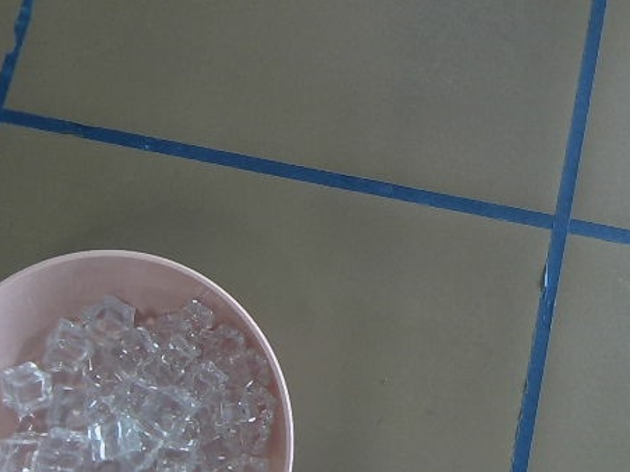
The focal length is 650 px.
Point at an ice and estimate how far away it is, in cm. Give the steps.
Position in the image: (25, 386)
Opposite edges: (2, 395), (51, 380)
Apparent size = sqrt((51 - 2)^2 + (395 - 380)^2) = 51 px
Real size ≈ 2.9 cm
Distance from the camera = focal length * real size / apparent size = 650 * 2.9 / 51 = 37.0 cm
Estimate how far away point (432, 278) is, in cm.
43.4
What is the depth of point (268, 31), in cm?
46.2
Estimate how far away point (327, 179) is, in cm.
44.5
